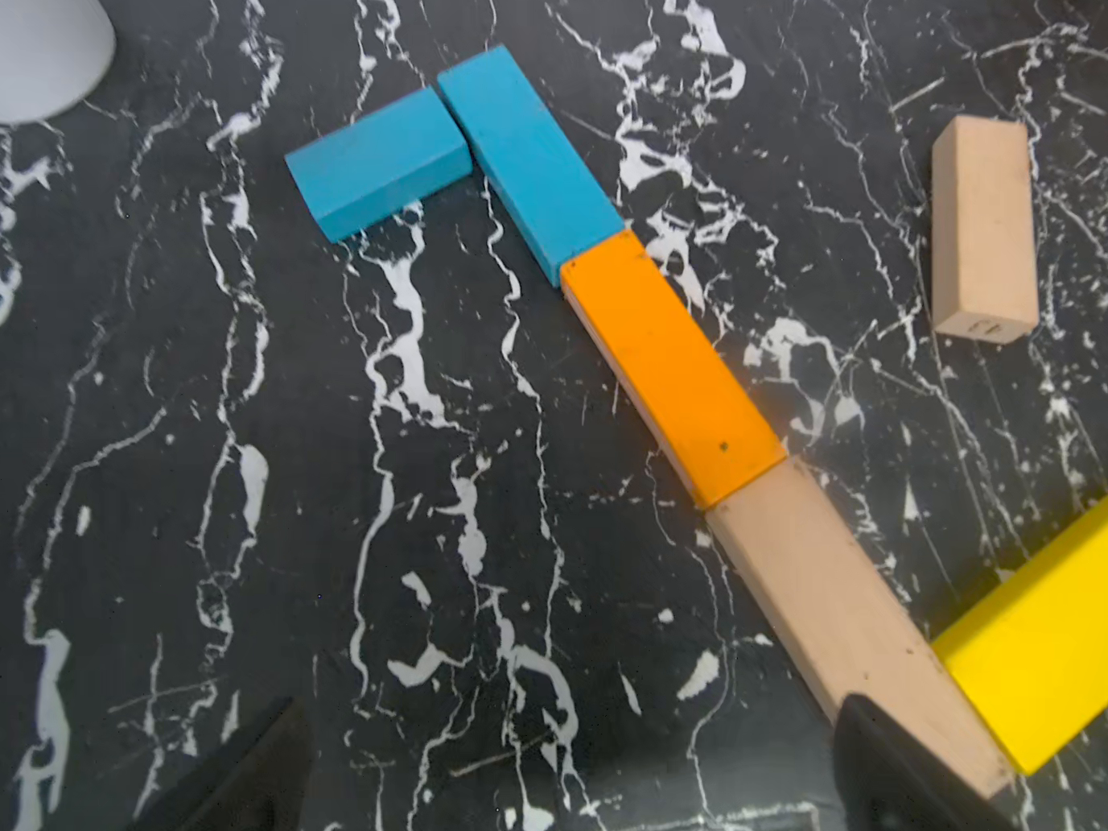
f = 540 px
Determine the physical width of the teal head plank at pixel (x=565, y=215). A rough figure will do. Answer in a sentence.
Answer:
The true width of the teal head plank at pixel (x=565, y=215) is 3 centimetres.
